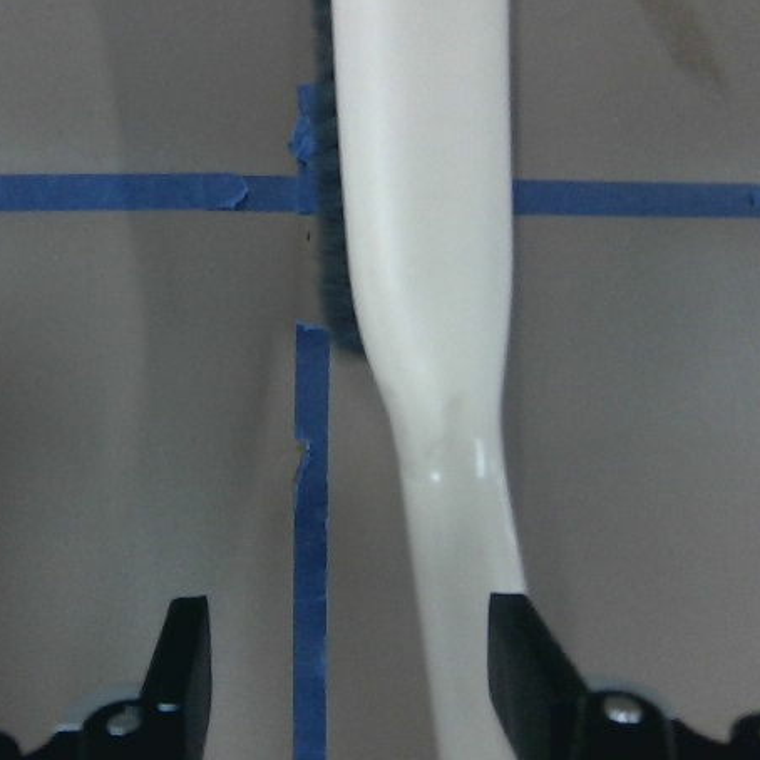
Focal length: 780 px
(1) Compute the left/right, up/down and forward/back components of the move to the brush handle, in the hand frame. Measure in m. A rough figure will do. Answer in JSON. Use signs: + is right and down and forward.
Solution: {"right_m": 0.02, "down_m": -0.13, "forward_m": 0.03}
